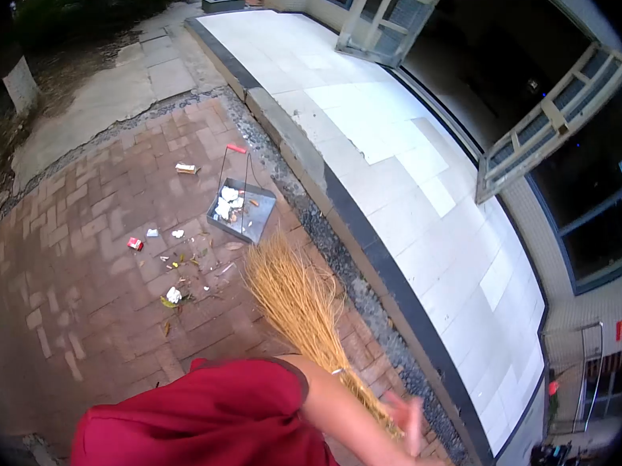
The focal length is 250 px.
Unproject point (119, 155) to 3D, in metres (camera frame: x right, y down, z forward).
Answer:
(-1.325, -0.539, 1.252)

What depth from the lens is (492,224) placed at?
5.961 ft

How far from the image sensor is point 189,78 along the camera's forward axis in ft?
5.65

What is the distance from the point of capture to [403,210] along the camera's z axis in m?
1.55

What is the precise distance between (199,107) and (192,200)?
88.2 centimetres

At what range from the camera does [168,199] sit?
126.2 cm

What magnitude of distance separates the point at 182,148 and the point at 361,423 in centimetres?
174.1

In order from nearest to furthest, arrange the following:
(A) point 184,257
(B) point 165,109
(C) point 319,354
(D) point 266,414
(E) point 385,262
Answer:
(D) point 266,414 → (C) point 319,354 → (A) point 184,257 → (E) point 385,262 → (B) point 165,109

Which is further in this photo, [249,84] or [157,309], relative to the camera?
[249,84]

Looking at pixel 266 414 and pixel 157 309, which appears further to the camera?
pixel 157 309

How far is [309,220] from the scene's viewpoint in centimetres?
148.6

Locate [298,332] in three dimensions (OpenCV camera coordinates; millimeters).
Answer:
(-29, 242, 559)

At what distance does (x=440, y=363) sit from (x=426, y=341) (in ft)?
0.68

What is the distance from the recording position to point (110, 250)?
3.509ft

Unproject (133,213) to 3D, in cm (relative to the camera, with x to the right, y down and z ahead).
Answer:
(-104.2, -11.4, 115.8)

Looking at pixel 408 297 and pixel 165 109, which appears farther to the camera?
pixel 165 109

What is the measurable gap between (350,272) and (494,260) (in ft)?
4.45

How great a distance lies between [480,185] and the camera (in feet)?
6.08

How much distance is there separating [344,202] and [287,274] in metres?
0.76

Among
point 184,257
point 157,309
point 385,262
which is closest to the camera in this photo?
point 157,309

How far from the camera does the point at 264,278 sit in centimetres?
80.3

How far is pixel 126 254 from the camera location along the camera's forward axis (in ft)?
3.55

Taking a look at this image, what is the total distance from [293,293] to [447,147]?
2091 millimetres
